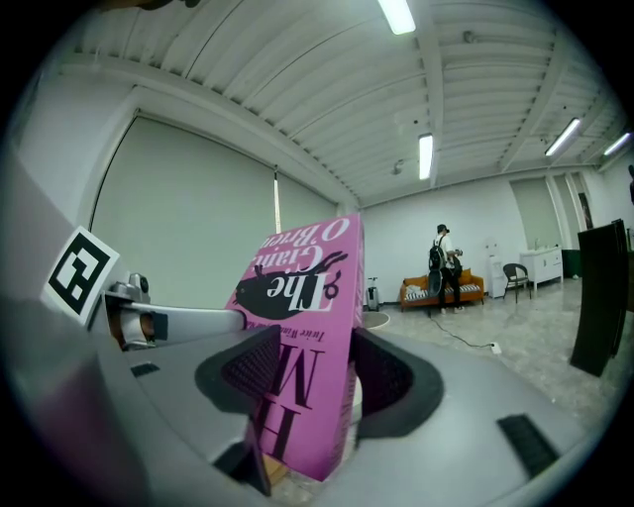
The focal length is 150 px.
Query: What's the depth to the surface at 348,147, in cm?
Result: 199.1 cm or so.
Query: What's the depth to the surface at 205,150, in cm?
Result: 107.0 cm or so.
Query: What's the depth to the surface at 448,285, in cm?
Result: 244.0 cm or so.
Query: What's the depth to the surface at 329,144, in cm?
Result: 191.2 cm or so.
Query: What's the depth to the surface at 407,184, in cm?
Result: 316.2 cm or so.
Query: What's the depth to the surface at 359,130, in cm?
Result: 165.9 cm or so.
